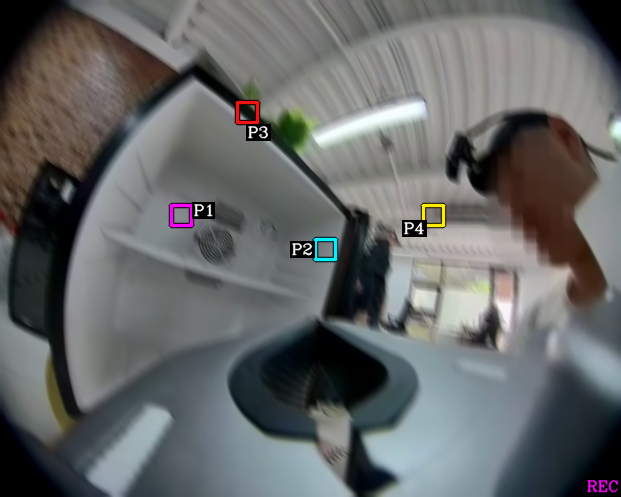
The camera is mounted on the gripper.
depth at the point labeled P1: 0.27 m
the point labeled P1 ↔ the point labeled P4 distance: 3.71 m
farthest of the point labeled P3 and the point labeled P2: the point labeled P2
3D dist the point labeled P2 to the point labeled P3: 0.30 m
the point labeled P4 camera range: 2.66 m
